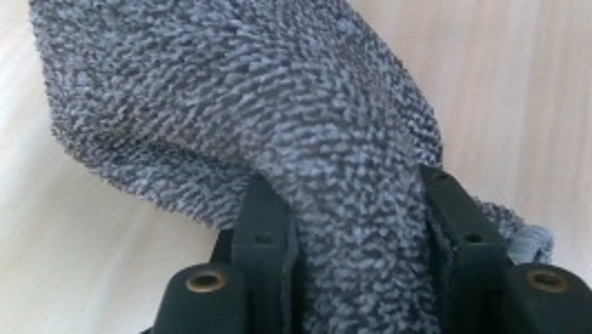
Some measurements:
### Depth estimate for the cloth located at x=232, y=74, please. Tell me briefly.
That's 8.6 centimeters.

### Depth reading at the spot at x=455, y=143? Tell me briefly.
Close to 18.1 centimeters.

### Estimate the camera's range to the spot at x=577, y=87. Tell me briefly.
That's 19.5 centimeters.

